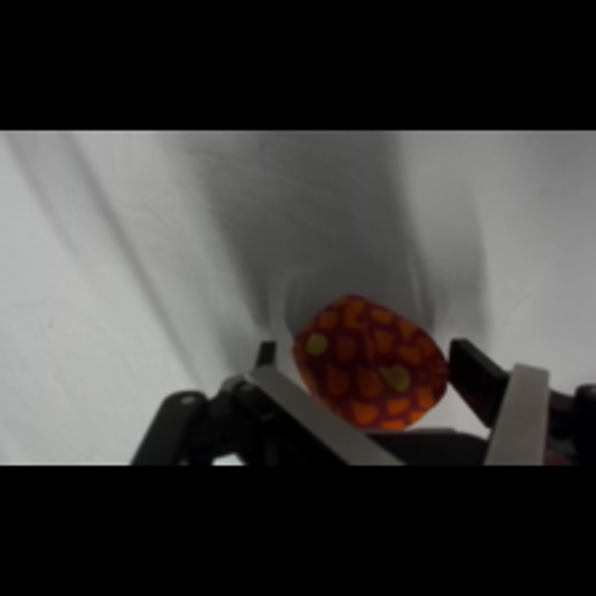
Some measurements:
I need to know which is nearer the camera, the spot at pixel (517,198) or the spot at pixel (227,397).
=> the spot at pixel (227,397)
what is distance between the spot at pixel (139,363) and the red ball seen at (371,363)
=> 13.8 centimeters
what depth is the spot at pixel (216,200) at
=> 15.9 centimeters
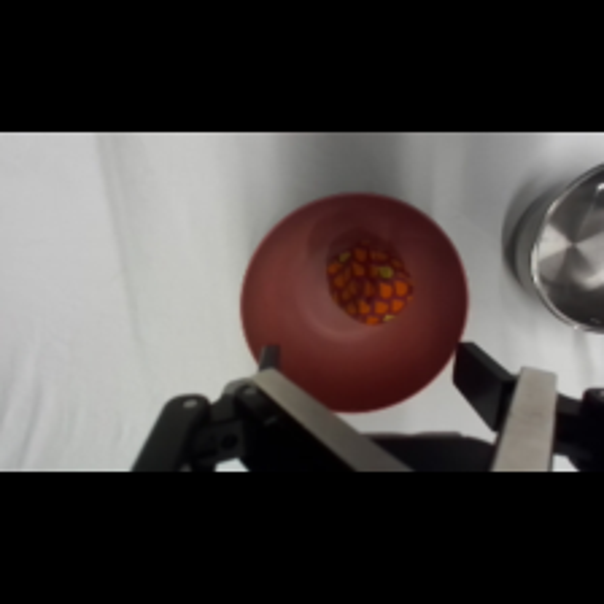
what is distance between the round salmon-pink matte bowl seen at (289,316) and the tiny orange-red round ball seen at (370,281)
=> 8.1 centimeters
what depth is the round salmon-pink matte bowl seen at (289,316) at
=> 30.5 centimeters
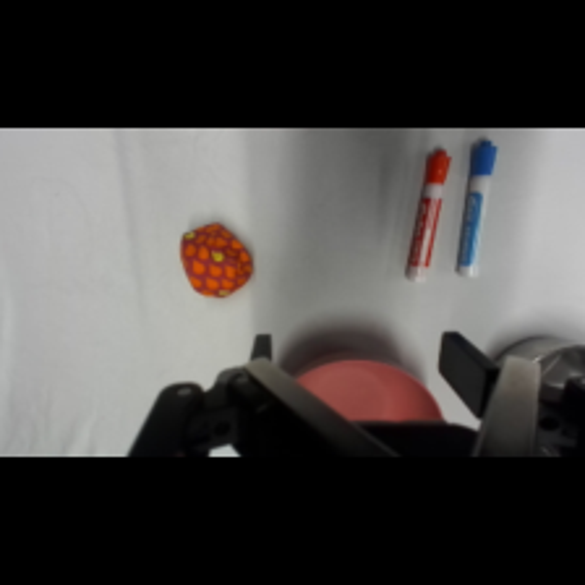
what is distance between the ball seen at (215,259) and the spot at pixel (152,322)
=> 13.2 centimeters
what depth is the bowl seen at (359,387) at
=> 35.5 centimeters
